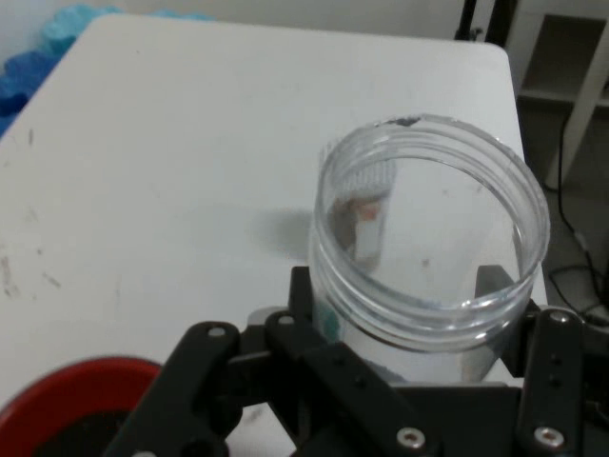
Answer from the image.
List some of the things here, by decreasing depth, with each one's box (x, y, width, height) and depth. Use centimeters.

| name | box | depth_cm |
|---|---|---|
| white shelf | [520, 16, 89, 91] | 138.9 |
| red bowl | [0, 357, 160, 100] | 41.2 |

